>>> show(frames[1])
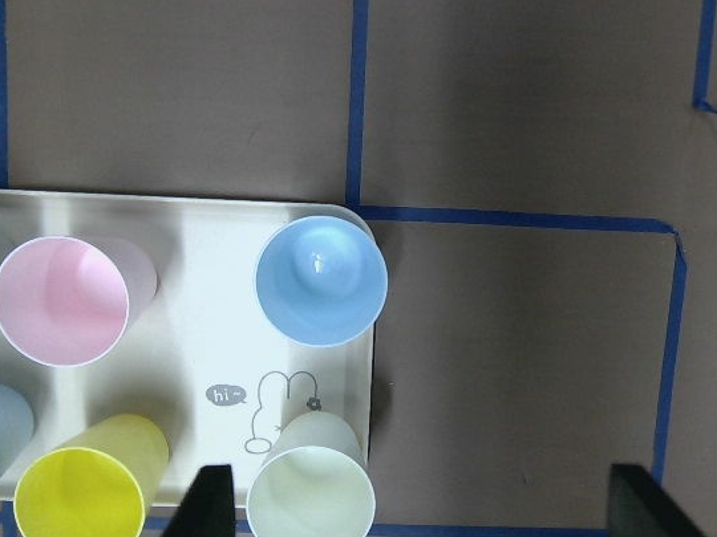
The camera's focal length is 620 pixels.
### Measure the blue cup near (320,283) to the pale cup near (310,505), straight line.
~6.1 in

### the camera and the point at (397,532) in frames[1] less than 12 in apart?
No

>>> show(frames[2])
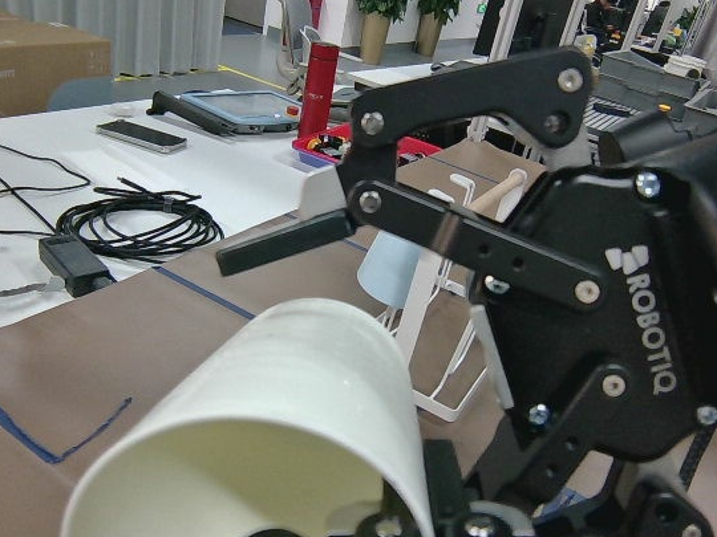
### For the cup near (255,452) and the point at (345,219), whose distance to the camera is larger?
The cup near (255,452)

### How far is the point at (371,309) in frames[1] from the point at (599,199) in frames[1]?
~7.5 in

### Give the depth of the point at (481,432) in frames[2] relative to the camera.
~22.3 in

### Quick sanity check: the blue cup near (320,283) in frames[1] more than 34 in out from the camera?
No

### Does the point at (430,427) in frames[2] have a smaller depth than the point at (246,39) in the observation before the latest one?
No

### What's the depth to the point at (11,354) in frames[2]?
~21.2 in

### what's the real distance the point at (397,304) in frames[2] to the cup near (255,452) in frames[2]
~15.7 in

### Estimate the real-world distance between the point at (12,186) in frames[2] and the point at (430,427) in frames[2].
~30.7 in

